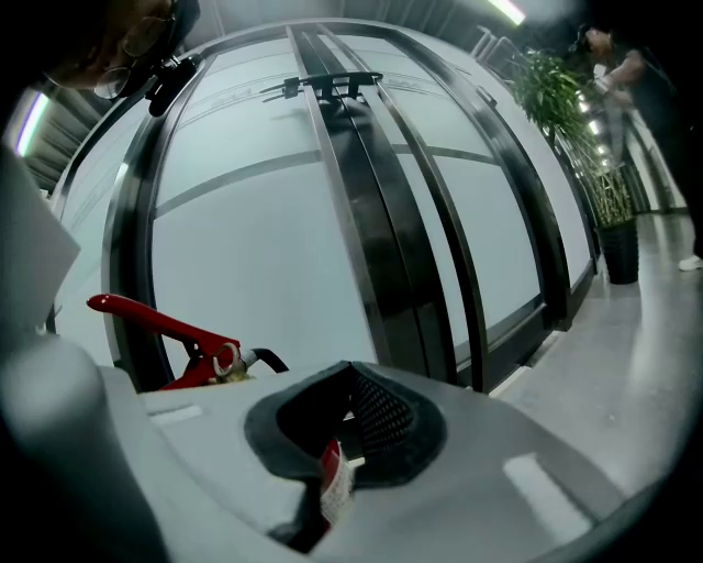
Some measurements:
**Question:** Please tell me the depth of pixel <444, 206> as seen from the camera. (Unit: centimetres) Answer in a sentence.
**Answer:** From the viewpoint of this photo, pixel <444, 206> is 34.0 cm away.

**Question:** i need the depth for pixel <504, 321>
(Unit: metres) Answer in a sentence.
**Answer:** In camera coordinates, pixel <504, 321> has a depth of 0.452 m.

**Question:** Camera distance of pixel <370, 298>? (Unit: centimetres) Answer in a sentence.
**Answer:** From the lens, pixel <370, 298> is about 29.7 cm away.

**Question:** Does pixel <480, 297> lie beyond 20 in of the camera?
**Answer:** no

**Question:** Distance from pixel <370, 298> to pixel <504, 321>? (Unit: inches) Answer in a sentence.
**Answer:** The direct distance between pixel <504, 321> and pixel <370, 298> works out to 20.9 in.

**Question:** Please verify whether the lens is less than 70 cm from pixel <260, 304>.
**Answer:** yes

